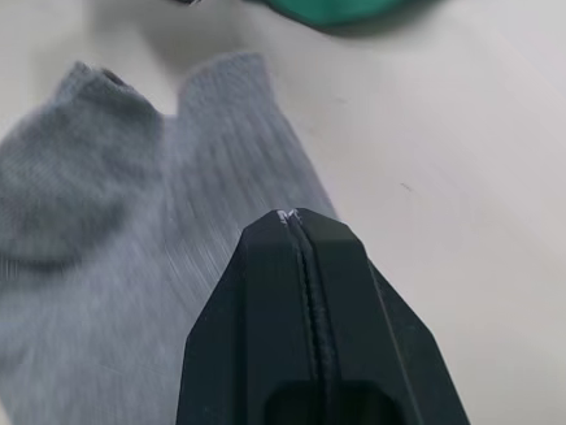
**Question:** Which of pixel column 283, row 286 and pixel column 86, row 46 is at the front, depth-wise?
**Answer:** pixel column 283, row 286

**Question:** Which of pixel column 309, row 113 and pixel column 371, row 12 is at the front, depth-wise?
**Answer:** pixel column 309, row 113

**Question:** For this image, determine the depth of pixel column 38, row 234. No need to be exact.
**Answer:** roughly 0.14 m

**Question:** Straight-line distance, pixel column 283, row 286 to pixel column 287, row 154? No need to be exact.
**Answer:** roughly 0.08 m

**Question:** Along the viewing direction, how far away is pixel column 287, row 154? No need to be exact.
**Answer:** roughly 0.14 m

**Question:** Estimate the camera's range to pixel column 77, row 155. No need to be exact.
**Answer:** roughly 0.15 m

